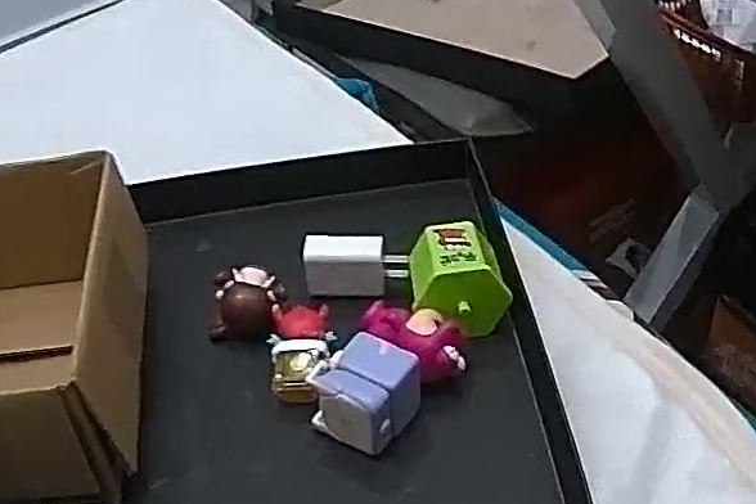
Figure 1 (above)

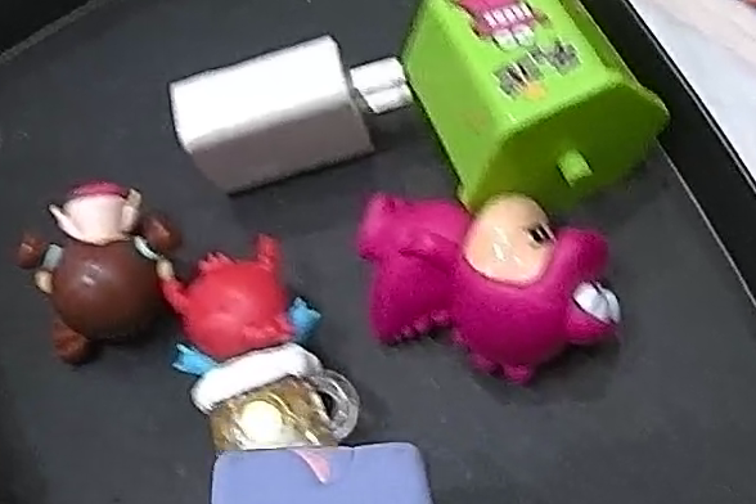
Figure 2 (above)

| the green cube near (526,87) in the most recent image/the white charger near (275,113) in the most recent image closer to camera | the green cube |
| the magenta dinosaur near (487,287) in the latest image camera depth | 21.8 cm |
